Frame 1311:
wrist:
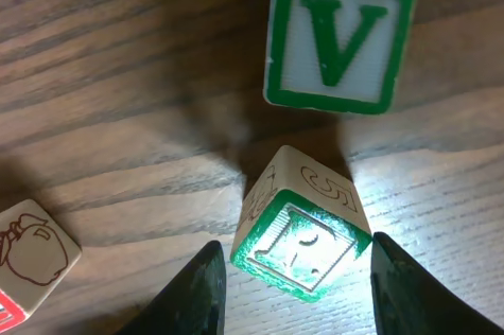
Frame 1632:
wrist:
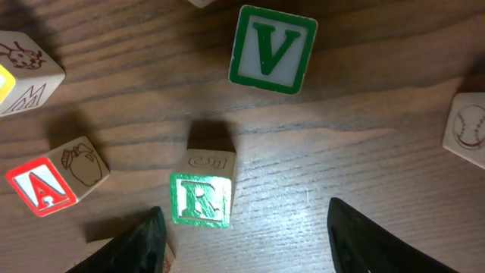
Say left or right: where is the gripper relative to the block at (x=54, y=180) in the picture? right
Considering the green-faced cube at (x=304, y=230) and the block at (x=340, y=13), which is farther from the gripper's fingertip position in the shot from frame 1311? the block
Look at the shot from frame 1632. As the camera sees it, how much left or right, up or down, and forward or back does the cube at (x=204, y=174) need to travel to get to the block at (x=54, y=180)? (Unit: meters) left 0.077 metres, down 0.005 metres and forward 0.006 metres
